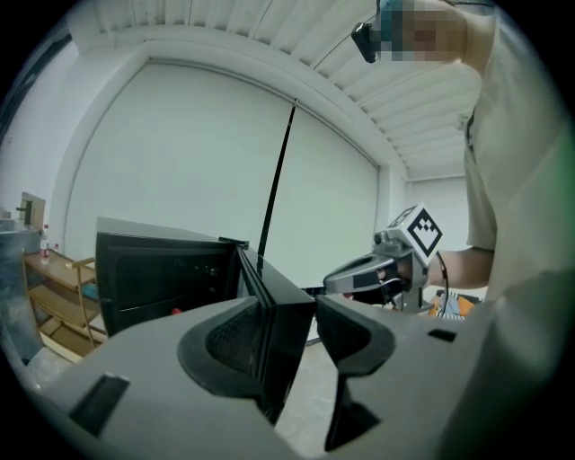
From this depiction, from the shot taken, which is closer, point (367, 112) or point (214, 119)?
point (214, 119)

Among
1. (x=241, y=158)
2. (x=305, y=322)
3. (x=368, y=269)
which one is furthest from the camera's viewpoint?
(x=241, y=158)

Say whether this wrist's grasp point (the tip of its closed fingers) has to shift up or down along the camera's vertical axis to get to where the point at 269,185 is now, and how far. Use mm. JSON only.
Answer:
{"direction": "up", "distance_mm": 437}

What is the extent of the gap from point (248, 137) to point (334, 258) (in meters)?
1.528

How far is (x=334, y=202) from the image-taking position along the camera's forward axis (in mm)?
1500

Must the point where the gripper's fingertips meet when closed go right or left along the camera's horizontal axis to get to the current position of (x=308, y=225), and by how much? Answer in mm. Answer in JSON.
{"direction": "right", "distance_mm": 207}

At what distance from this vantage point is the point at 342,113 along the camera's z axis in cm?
128.5

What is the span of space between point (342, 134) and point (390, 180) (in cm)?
112.5

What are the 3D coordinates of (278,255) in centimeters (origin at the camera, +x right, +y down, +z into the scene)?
(-7.7, 22.9, 117.6)

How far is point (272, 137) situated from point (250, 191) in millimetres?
586

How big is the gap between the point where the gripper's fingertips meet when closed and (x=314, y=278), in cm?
139.2

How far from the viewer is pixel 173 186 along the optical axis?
78.2 centimetres

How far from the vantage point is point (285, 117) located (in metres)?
1.171

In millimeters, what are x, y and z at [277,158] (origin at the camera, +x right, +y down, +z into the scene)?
(-88, -652, 1159)

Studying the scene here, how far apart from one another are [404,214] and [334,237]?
1.380 metres

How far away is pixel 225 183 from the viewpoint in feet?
3.166

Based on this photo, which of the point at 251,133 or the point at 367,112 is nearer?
the point at 251,133

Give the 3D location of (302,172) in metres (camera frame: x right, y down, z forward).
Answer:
(0.153, -0.569, 1.275)

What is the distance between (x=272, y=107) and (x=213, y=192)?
41.88 inches

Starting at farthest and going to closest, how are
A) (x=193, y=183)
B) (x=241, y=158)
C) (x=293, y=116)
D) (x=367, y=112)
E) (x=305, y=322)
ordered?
1. (x=367, y=112)
2. (x=293, y=116)
3. (x=241, y=158)
4. (x=193, y=183)
5. (x=305, y=322)

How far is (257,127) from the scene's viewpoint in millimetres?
1048

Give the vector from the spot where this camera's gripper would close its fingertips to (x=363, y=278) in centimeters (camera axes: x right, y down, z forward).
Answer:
(9.4, 1.2, 5.2)

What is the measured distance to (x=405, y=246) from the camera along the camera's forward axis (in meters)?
0.157

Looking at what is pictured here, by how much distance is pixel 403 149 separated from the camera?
175.4 centimetres

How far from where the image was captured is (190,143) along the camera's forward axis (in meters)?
0.807

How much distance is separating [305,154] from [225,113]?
2.818ft

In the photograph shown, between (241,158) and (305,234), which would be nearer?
(241,158)
